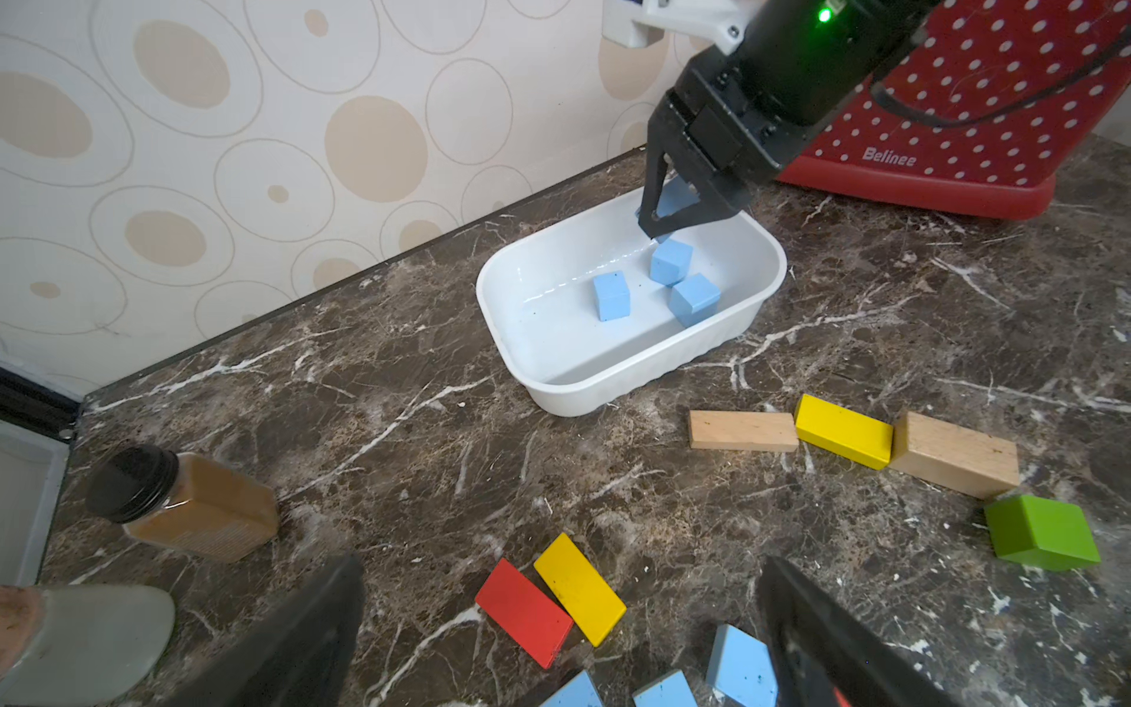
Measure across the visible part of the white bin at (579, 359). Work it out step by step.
Real size ~ 16.6 cm
Edge pixels: (594, 207), (674, 368)
Apparent size = sqrt((674 - 594)**2 + (368 - 207)**2) = 180 px
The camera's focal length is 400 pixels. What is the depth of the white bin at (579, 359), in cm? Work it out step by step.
Depth = focal length * real size / apparent size = 400 * 16.6 / 180 = 36.9 cm
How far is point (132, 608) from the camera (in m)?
0.268
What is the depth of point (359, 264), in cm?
50.5
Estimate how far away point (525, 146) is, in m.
0.511
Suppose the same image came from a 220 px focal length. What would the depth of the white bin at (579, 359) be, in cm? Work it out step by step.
Depth = focal length * real size / apparent size = 220 * 16.6 / 180 = 20.3 cm
